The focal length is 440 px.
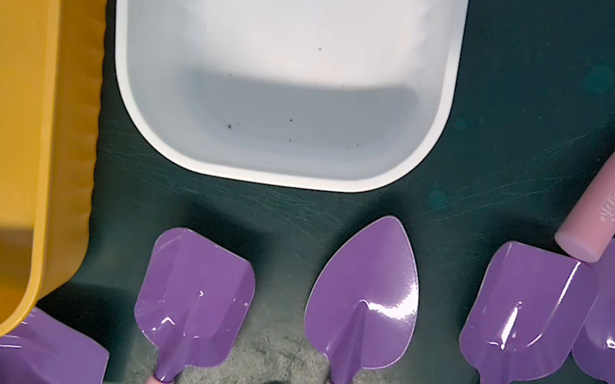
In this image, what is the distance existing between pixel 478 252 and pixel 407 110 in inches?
3.84

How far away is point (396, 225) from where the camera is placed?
265mm

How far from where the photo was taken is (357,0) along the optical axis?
0.271 metres

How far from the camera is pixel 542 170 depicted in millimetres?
269

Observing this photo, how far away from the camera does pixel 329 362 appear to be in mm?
292

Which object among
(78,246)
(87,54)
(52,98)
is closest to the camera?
(52,98)

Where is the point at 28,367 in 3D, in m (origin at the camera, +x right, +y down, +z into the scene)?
(-0.189, 0.113, 0.303)

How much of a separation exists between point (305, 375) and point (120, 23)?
224 mm

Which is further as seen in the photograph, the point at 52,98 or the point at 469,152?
the point at 469,152

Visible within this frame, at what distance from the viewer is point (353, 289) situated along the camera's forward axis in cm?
27.9

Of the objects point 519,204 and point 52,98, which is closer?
point 52,98

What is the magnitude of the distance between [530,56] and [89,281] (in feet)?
1.035

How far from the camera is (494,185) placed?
27.3cm

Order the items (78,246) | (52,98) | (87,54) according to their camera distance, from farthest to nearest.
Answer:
(78,246), (87,54), (52,98)

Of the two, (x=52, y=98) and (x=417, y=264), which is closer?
(x=52, y=98)

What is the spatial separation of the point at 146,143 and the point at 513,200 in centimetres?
23.8

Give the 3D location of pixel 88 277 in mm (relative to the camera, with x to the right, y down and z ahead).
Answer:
(-147, 55, 303)

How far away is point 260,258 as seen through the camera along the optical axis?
0.291m

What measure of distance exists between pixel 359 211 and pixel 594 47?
6.63 inches

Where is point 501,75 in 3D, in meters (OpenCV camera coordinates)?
(0.120, -0.066, 0.267)

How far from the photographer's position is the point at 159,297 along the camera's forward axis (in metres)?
0.286

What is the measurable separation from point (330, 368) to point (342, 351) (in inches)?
0.65

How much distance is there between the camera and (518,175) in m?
0.271
